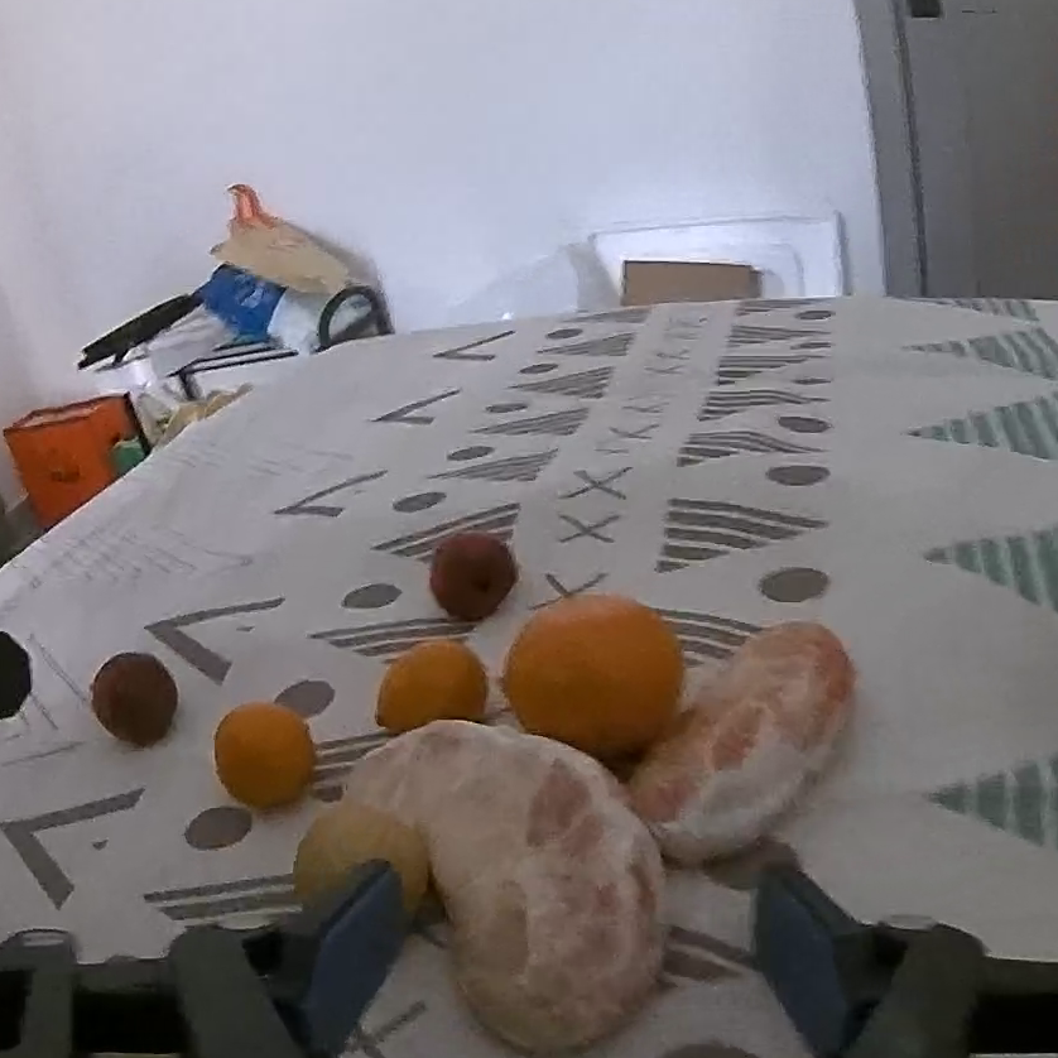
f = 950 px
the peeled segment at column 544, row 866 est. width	33 mm.
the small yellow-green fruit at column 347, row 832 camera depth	148 mm.
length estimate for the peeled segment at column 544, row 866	59 mm.
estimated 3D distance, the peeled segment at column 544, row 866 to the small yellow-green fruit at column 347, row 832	34 mm.
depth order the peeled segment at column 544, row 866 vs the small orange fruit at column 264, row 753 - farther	The small orange fruit.
